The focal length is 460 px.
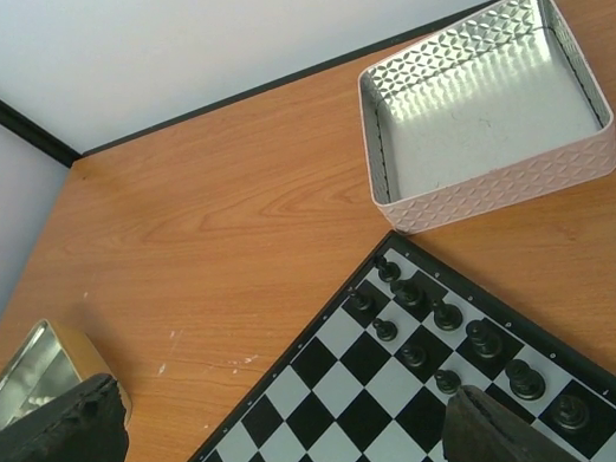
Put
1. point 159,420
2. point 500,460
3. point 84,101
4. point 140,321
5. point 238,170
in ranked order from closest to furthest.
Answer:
point 500,460 → point 159,420 → point 140,321 → point 238,170 → point 84,101

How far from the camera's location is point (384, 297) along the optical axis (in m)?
0.368

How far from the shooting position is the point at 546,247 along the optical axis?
0.339 m

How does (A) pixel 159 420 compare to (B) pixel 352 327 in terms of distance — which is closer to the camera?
(B) pixel 352 327

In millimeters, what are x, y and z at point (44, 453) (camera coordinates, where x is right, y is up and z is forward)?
(-37, -31, 61)

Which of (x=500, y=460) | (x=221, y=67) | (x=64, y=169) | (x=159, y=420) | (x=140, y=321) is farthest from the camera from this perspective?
(x=64, y=169)

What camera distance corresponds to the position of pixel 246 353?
0.431 meters

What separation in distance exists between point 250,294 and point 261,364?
0.077 m

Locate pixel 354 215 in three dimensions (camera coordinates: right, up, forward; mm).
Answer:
(43, 14, 444)

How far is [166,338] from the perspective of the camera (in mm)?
498

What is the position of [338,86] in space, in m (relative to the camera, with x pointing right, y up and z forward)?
(0.036, 0.169, 0.549)

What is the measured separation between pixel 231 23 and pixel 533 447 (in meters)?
0.615

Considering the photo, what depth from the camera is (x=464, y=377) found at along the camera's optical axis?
0.309 meters

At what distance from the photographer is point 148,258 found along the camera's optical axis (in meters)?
0.586

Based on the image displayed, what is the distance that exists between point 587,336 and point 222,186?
0.415m

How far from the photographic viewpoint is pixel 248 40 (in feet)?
2.001

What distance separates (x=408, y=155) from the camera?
17.41 inches

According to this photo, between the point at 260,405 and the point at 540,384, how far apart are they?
211 mm

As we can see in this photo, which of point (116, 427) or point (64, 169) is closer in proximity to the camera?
point (116, 427)

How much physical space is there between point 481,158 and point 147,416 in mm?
403

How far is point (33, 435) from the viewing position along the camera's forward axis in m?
0.061

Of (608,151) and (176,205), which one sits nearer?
(608,151)

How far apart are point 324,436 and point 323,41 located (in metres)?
0.470
